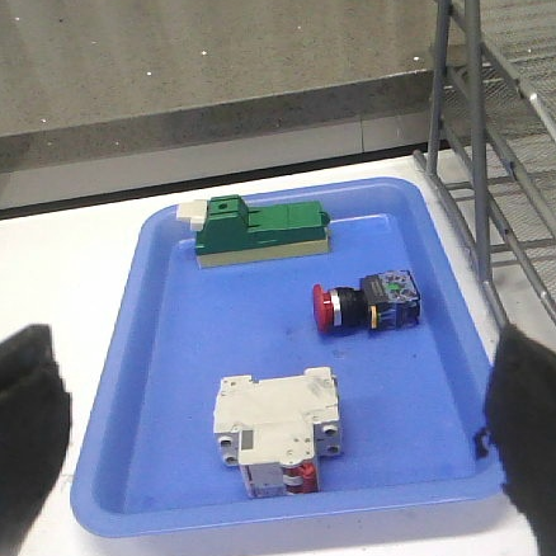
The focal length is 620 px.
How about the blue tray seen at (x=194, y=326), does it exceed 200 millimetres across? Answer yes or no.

yes

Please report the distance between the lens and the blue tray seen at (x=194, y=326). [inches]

19.6 inches, roughly.

